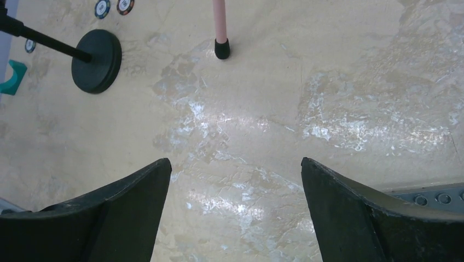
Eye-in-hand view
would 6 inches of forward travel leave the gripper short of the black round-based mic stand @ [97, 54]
yes
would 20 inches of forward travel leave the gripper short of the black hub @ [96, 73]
no
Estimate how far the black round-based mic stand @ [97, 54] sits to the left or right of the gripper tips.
The horizontal offset in the image from the tool tip to the black round-based mic stand @ [97, 54] is 23.5 centimetres to the left.
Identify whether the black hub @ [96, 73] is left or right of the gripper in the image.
In the photo, the black hub @ [96, 73] is found to the left of the gripper.
